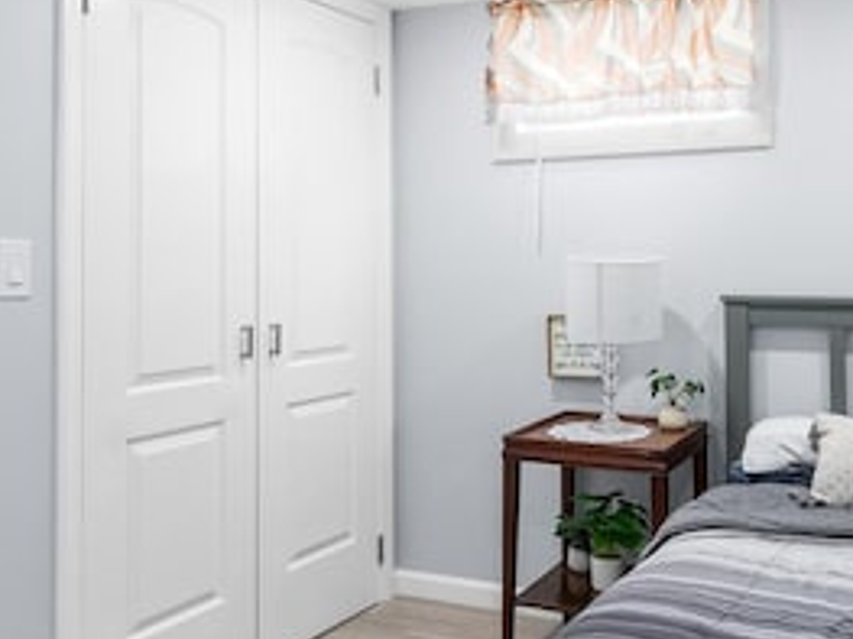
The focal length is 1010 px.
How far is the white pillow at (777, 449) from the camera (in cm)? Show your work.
Opposite edges: (740, 453), (815, 453)
True span ≈ 21.7 cm
Apparent span = 815 − 740 = 75 px
Depth = focal length × true span ÷ apparent span = 1010 × 21.7 ÷ 75 = 292.2 cm
